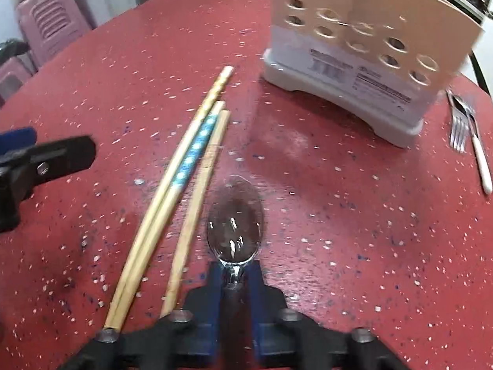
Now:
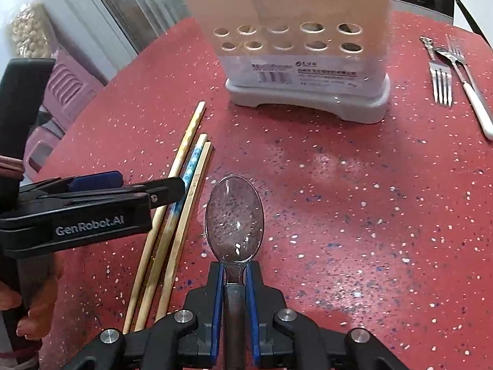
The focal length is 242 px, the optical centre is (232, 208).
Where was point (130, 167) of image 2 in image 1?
[128, 117]
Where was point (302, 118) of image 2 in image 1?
[338, 120]
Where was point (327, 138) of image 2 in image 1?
[361, 147]
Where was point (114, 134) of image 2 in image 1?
[109, 75]
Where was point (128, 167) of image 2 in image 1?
[124, 116]
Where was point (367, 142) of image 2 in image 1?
[395, 164]
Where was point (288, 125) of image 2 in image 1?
[324, 121]
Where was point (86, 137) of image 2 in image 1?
[72, 73]
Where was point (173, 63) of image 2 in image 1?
[189, 18]
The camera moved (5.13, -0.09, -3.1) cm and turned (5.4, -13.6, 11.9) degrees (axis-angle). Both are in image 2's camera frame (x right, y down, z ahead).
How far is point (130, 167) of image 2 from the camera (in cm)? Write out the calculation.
Match in image 1: (128, 117)
Lens distortion: too large to triangulate
Estimated depth ≈ 23.8 cm
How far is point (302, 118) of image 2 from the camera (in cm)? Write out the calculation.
Match in image 1: (338, 120)
Lens distortion: too large to triangulate
Estimated depth ≈ 19.0 cm
